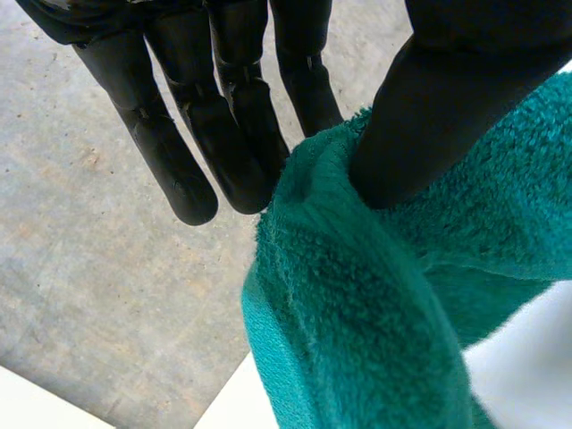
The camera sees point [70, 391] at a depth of 55.4 cm.
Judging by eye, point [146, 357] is 58.6 cm from the camera.
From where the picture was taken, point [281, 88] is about 63.8 cm away.
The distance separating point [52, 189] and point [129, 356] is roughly 29.3 cm.
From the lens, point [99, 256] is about 55.8 cm away.
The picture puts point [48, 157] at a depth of 53.1 cm.
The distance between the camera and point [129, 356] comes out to 57.9 cm.
